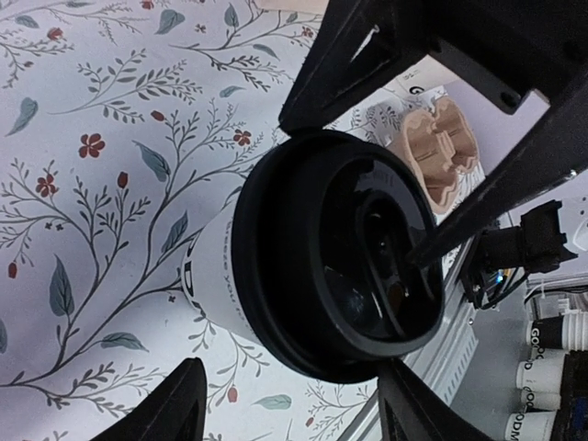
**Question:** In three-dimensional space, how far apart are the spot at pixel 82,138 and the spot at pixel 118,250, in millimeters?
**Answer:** 70 millimeters

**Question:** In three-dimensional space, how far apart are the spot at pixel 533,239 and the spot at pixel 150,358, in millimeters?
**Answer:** 441 millimeters

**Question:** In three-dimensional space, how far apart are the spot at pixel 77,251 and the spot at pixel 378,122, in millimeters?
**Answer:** 302 millimeters

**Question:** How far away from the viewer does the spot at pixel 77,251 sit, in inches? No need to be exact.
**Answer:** 6 inches

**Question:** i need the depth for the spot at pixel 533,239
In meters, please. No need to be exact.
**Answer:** 0.33 meters

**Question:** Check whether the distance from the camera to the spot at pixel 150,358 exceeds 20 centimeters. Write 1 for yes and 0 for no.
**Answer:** 0

